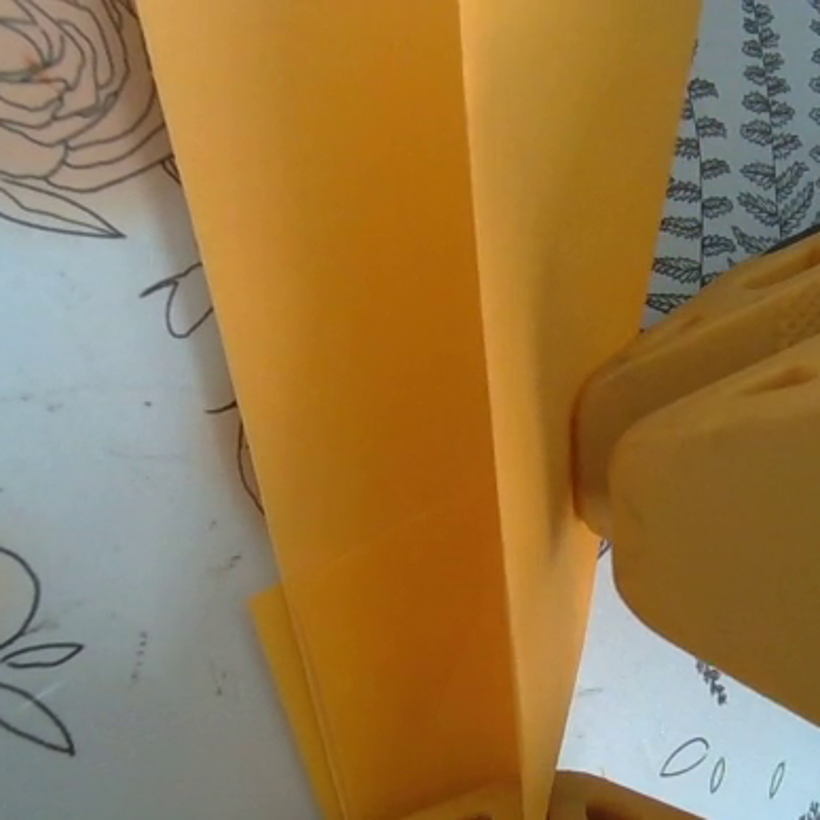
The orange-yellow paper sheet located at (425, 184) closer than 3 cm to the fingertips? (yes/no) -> No
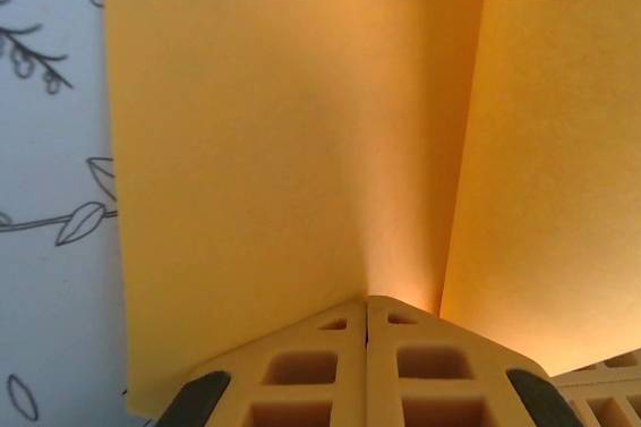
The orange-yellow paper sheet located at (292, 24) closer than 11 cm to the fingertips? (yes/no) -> Yes
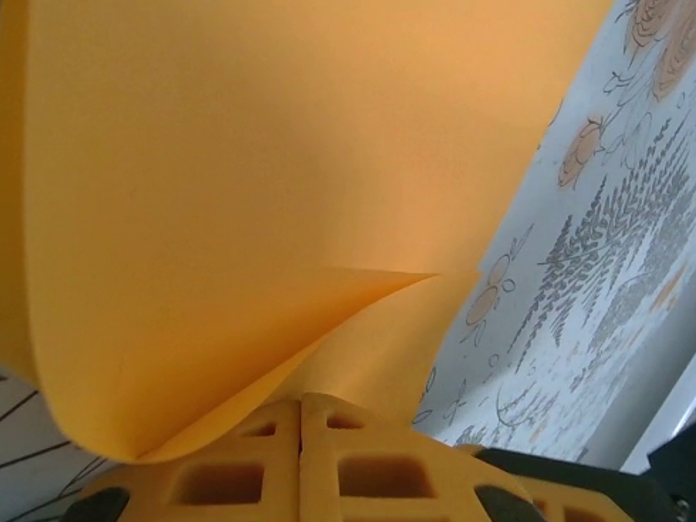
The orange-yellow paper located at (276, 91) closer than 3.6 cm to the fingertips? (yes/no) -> No
